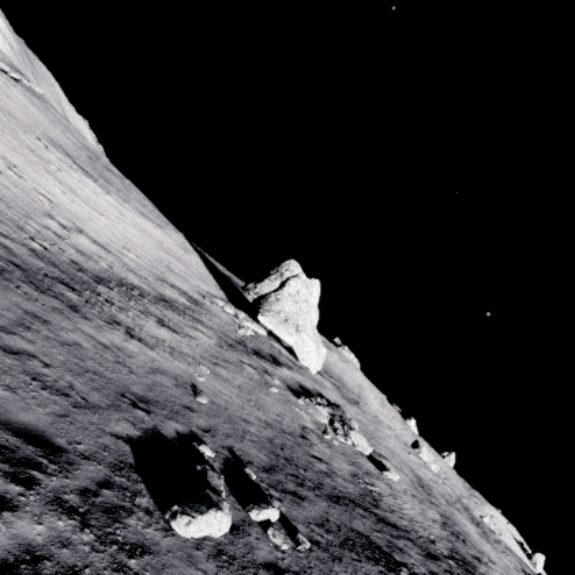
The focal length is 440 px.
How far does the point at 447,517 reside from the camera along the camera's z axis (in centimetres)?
2359

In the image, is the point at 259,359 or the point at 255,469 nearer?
the point at 255,469

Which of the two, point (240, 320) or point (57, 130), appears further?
point (57, 130)

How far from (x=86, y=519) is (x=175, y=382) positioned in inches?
330

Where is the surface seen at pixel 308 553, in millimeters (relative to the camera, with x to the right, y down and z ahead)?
(473, 6443, 10297)

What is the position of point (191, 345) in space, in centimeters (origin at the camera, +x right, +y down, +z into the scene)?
(-449, 272, 1956)

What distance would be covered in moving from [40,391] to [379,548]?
11.0 meters

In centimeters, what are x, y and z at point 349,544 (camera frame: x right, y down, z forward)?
(171, 734, 1231)

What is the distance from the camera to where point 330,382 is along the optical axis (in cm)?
3711

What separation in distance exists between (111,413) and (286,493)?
5.81m

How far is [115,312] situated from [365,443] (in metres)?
13.8

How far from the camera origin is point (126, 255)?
24.7 metres

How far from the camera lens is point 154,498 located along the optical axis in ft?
26.7

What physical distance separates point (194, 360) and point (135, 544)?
38.1 ft

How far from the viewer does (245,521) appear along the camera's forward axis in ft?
31.9

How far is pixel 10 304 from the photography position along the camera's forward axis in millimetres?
11329

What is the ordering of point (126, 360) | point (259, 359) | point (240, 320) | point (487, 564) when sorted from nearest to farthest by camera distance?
point (126, 360), point (487, 564), point (259, 359), point (240, 320)

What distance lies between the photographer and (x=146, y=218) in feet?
123

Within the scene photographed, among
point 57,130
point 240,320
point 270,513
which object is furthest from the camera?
point 57,130

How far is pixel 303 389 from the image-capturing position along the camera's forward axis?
25772 mm

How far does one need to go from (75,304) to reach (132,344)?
2453 millimetres

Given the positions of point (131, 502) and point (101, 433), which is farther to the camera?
point (101, 433)

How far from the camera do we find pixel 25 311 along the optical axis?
1160cm
